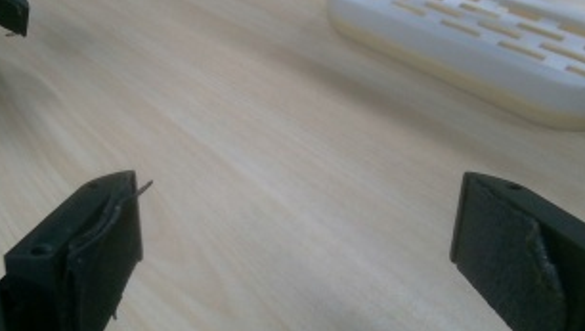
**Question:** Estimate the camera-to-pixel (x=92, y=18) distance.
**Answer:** 29.1cm

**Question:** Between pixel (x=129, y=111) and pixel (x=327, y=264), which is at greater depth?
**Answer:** Pixel (x=129, y=111)

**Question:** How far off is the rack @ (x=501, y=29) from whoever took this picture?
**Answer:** 21.9cm

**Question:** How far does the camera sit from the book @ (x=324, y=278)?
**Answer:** I don't see any book in this image.

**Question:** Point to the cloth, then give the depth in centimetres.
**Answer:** I can't find the cloth in this picture.

